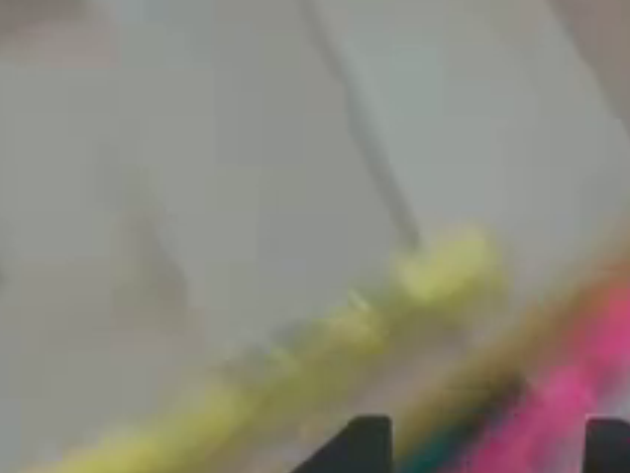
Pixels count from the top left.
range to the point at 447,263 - 17.0 cm
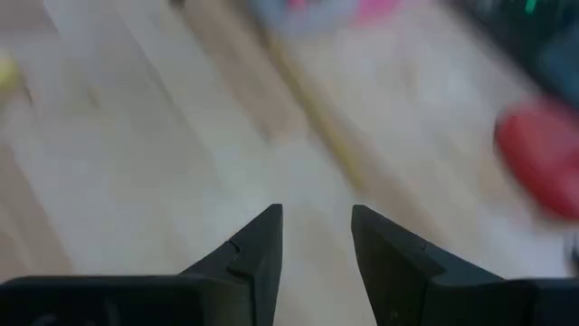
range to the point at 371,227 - 8.6 cm
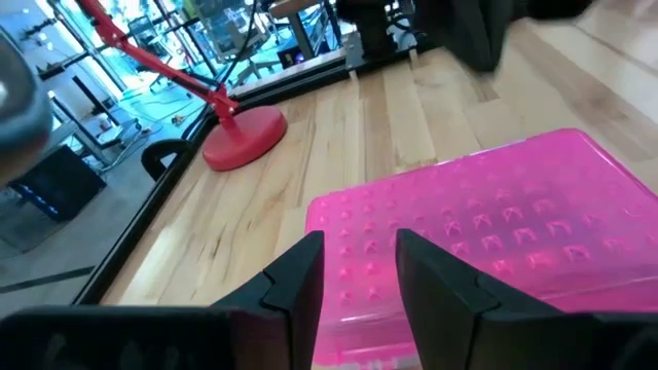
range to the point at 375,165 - 38.3 cm
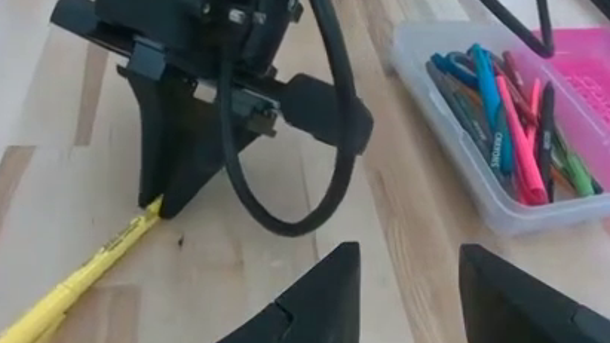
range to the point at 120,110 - 34.6 cm
